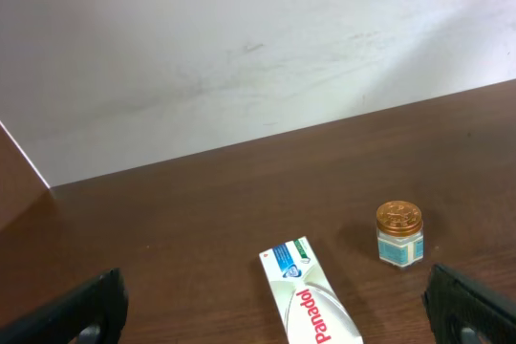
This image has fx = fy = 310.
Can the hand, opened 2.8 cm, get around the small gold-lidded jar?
No
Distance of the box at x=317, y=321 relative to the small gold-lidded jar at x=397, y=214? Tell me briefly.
That's roughly 11.6 cm.
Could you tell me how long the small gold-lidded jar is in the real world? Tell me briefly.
Probably 6.0 cm.
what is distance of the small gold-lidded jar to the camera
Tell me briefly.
The small gold-lidded jar sits about 27.7 cm away.
